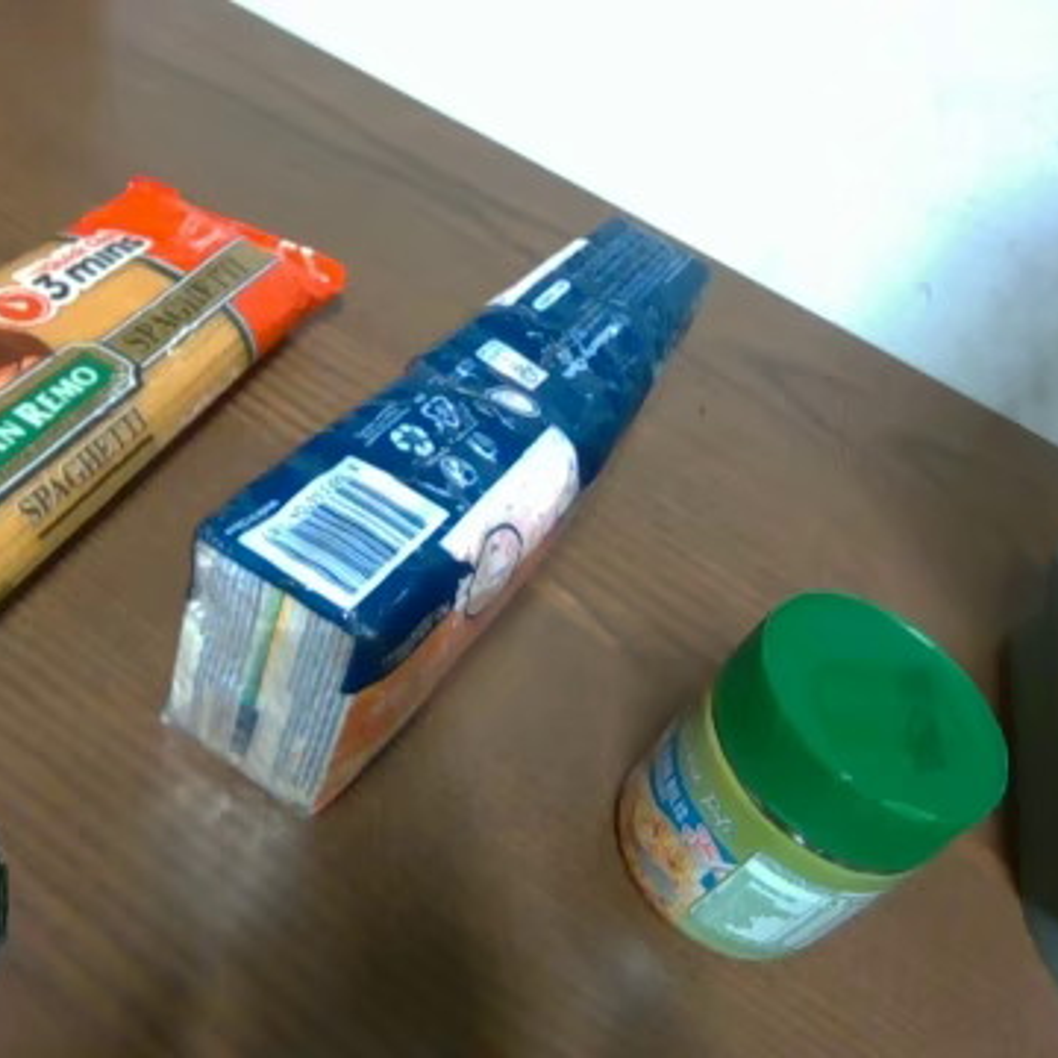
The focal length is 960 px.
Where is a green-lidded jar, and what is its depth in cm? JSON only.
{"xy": [824, 774], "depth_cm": 21.1}
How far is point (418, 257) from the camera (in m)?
0.475
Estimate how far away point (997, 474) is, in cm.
51.5
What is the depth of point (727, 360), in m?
0.505
